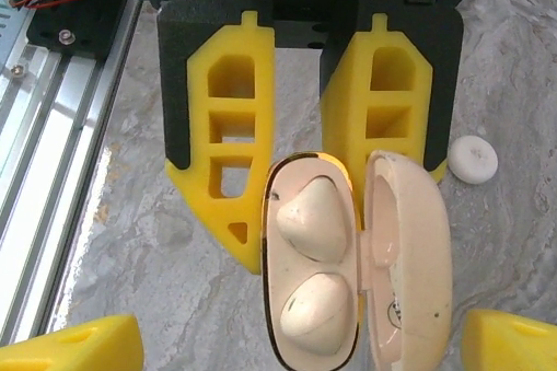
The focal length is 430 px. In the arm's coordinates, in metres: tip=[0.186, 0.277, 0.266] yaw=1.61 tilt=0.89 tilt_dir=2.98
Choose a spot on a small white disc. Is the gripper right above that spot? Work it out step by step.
Small white disc: pixel (473, 159)
Where the gripper would land: (301, 331)
Gap right in the image ≈ 0.227 m
Gap up in the image ≈ 0.169 m
Image right, in the arm's axes = (cos(yaw), sin(yaw)) = (cos(1.61), sin(1.61)) = (-0.039, 0.999)
Image up, in the arm's axes = (-sin(yaw), cos(yaw)) = (-0.999, -0.039)
Move = gap right * image right + gap up * image up = 0.227 * (-0.039, 0.999) + 0.169 * (-0.999, -0.039) = (-0.178, 0.220) m
New position = tip + move = (0.186, 0.277) + (-0.178, 0.220) = (0.008, 0.497) m
Distance to move = sqrt((-0.178)^2 + 0.220^2) = 0.283 m
Lined up (within 0.02 m)? 0.283 >= 0.02, so no
